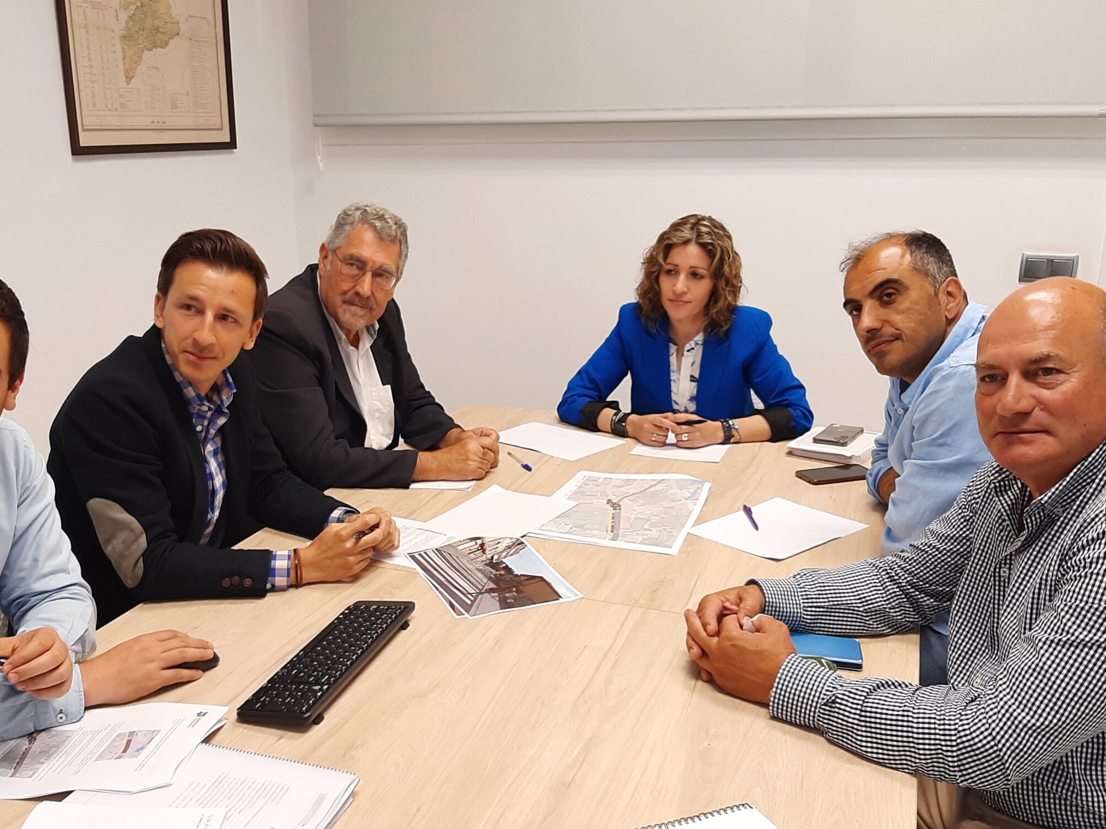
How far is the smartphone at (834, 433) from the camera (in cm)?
262.1
